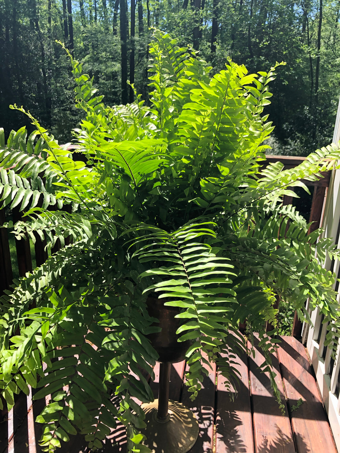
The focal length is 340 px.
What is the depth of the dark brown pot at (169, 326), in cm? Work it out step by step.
Edges: (152, 297), (176, 362)
Actual size ≈ 15.8 cm
Size in the image = √((176 - 152)² + (362 - 297)²) = 69 px
Depth = focal length × actual size / size in the image = 340 × 15.8 / 69 = 77.9 cm
